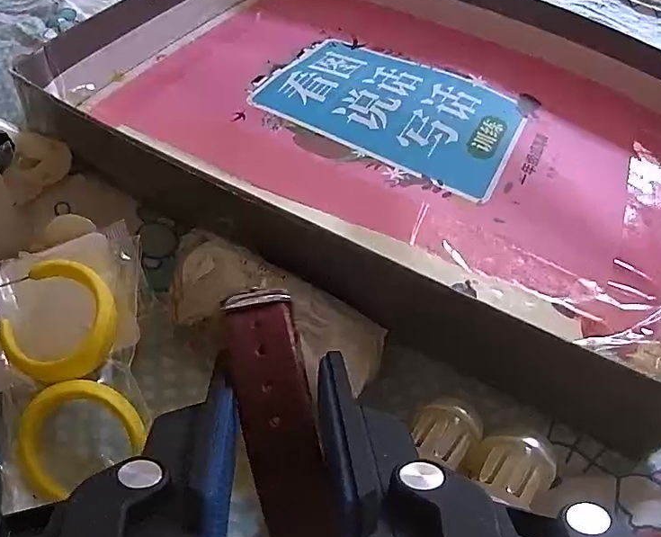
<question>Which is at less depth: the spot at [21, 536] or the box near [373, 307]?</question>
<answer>the spot at [21, 536]</answer>
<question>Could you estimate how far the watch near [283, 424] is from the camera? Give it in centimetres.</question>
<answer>11.0 cm</answer>
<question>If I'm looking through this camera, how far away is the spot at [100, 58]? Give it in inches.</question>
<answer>10.0 in</answer>
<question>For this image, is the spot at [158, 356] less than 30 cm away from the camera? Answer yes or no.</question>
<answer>yes</answer>
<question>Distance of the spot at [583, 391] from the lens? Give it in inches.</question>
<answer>5.9 in</answer>
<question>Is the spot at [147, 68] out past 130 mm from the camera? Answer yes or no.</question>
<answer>yes</answer>
